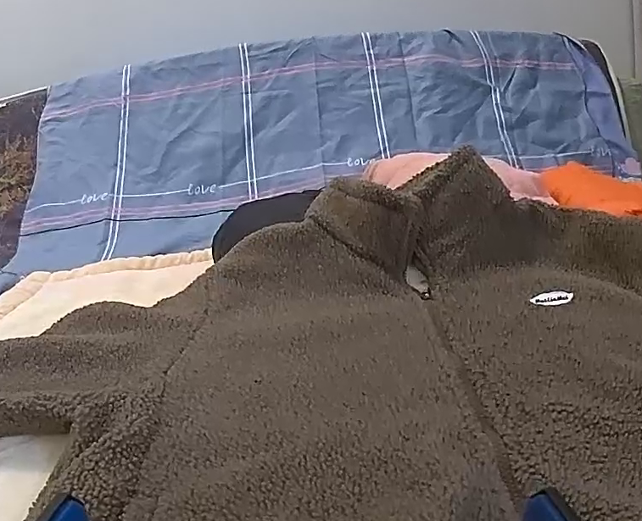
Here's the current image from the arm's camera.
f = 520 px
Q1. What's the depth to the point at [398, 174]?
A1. 0.716 m.

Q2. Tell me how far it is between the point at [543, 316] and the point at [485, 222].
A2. 0.138 m.

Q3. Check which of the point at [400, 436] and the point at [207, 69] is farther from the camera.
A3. The point at [207, 69].

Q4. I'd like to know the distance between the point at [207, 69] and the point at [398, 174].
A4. 0.762 m.

